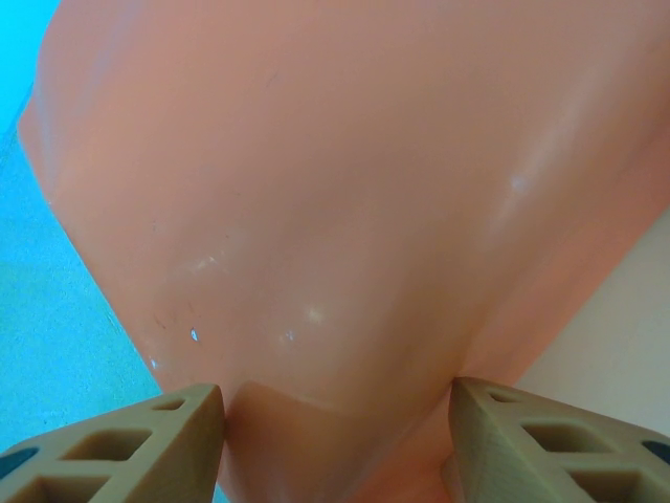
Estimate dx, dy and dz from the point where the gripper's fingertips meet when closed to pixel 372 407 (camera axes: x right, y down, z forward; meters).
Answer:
(0.008, -0.001, -0.008)

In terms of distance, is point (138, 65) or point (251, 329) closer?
point (251, 329)

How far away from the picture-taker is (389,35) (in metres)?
0.094

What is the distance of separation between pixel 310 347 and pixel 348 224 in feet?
0.094

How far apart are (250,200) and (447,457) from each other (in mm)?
90

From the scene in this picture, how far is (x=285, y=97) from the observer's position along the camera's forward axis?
104mm

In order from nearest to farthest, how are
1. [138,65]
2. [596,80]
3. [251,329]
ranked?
[596,80], [251,329], [138,65]

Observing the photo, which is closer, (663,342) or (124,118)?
(663,342)

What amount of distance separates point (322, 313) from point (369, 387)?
0.061 feet

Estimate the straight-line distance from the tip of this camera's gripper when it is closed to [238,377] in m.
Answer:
0.024

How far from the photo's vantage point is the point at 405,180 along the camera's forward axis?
8.9 cm

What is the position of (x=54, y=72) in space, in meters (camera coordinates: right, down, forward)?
(-0.105, -0.067, 0.154)

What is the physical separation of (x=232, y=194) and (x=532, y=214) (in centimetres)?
7.2

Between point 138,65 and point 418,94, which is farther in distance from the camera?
point 138,65

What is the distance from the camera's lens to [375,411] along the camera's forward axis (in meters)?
0.086

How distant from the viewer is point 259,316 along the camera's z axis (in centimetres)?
9.9

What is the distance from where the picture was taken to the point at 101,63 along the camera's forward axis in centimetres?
14.1

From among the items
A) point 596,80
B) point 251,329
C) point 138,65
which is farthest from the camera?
point 138,65

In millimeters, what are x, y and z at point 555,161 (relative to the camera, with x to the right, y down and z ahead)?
(44, -17, 80)

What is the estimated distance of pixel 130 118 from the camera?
130 mm

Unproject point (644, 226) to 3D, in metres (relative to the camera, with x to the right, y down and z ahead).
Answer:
(0.089, -0.006, 0.115)

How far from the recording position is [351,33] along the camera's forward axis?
0.098 m

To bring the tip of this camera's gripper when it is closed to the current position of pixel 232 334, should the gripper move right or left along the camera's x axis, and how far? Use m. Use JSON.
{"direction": "left", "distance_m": 0.025}

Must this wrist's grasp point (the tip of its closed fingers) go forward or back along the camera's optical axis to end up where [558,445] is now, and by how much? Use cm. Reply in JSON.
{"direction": "back", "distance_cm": 2.2}

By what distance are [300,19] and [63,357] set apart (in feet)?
0.856

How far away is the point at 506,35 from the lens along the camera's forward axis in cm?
8.3
